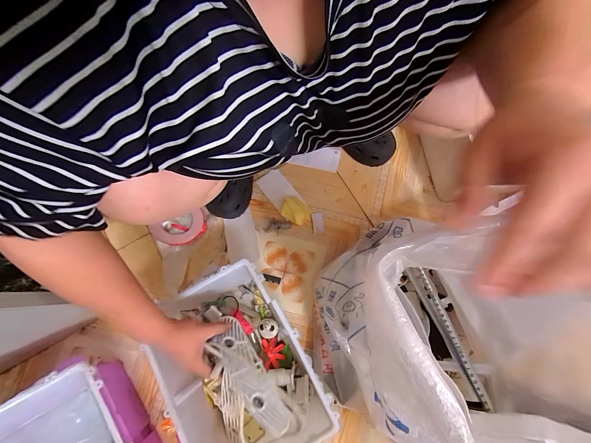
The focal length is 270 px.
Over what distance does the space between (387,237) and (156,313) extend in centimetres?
41.6

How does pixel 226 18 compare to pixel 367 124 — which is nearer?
pixel 226 18

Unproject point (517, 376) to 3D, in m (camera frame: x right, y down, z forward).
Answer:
(0.358, 0.249, 0.432)

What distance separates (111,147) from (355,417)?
660 mm

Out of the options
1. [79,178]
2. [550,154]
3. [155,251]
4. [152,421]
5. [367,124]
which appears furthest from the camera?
[155,251]

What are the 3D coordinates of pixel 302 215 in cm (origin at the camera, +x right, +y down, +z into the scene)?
(1.6, -1.5, 66.3)

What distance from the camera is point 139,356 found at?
0.609 m

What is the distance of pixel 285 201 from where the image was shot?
64.4 cm

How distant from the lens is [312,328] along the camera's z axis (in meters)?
0.615

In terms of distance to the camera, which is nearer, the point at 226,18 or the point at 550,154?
the point at 550,154

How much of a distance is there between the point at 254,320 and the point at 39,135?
0.521m

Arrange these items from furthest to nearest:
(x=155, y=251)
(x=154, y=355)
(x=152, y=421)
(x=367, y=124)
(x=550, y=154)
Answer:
(x=155, y=251)
(x=152, y=421)
(x=154, y=355)
(x=367, y=124)
(x=550, y=154)

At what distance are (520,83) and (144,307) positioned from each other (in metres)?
0.506

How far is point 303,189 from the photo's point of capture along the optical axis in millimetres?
703

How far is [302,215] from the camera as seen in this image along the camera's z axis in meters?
0.664

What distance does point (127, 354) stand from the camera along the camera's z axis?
60.5cm

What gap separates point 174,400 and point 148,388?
17.3cm

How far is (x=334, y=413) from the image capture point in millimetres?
460

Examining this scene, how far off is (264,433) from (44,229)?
0.536 m

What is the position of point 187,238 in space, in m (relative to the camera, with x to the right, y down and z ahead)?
(-0.269, 0.043, 0.665)

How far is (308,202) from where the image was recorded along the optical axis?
69.7cm

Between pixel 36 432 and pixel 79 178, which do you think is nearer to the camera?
pixel 79 178

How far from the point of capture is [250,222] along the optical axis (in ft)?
2.197
